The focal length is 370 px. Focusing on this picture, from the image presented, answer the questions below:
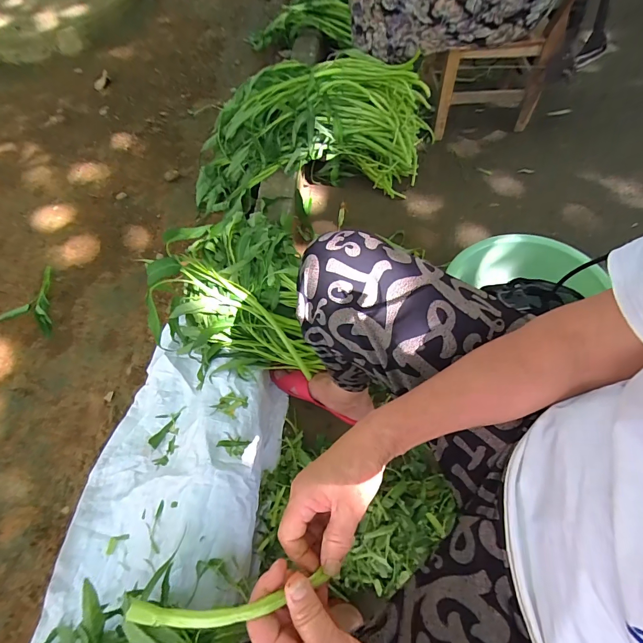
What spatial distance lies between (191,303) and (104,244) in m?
0.57

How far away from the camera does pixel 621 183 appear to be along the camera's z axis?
42.23 inches

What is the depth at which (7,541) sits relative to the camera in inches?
26.33

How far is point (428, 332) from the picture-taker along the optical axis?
0.38 meters

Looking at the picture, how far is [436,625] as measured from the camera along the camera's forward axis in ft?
1.03

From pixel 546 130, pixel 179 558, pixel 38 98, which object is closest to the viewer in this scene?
pixel 179 558

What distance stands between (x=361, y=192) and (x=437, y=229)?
0.27 meters

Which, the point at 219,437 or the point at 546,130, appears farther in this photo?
the point at 546,130

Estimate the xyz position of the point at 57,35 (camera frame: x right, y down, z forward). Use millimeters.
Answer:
(-1176, -1276, 1646)

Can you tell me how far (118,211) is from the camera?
1.14 m

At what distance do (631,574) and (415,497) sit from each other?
0.50 meters

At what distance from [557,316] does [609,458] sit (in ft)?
0.43

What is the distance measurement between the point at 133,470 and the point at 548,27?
142.3 cm

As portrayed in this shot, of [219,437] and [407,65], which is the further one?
[407,65]

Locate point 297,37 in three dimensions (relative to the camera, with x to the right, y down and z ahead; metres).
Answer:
(-0.103, -1.228, 1.598)

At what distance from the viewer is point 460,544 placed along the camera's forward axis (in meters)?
0.36

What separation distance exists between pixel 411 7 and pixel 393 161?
36.6 cm

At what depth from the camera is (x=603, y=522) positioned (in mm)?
249

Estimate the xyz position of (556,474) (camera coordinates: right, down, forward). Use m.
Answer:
(0.189, 0.123, 0.297)

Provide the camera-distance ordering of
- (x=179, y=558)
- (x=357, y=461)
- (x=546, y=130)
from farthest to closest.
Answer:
(x=546, y=130), (x=179, y=558), (x=357, y=461)

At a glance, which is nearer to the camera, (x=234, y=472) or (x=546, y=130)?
(x=234, y=472)

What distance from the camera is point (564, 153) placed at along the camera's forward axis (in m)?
1.15

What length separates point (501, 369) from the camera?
1.108 feet
